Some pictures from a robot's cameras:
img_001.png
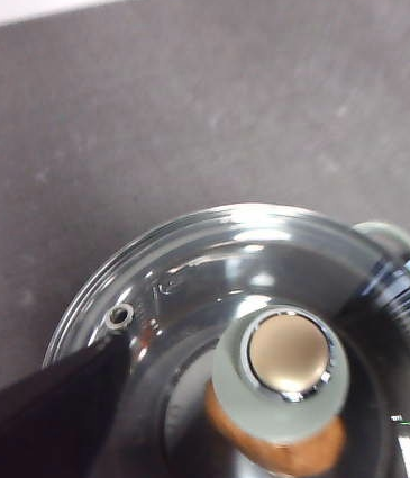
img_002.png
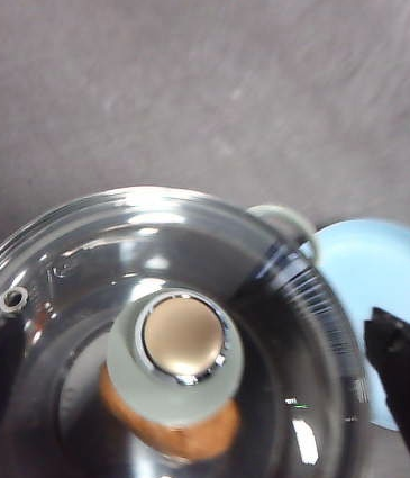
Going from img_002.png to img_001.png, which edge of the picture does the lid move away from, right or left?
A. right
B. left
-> B. left
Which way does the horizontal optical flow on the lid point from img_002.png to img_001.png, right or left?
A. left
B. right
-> B. right
